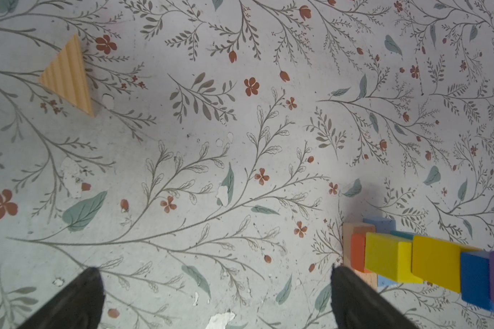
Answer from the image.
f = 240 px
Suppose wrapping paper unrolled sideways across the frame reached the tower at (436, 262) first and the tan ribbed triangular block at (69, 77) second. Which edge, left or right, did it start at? Right
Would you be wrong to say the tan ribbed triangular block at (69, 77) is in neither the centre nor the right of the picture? No
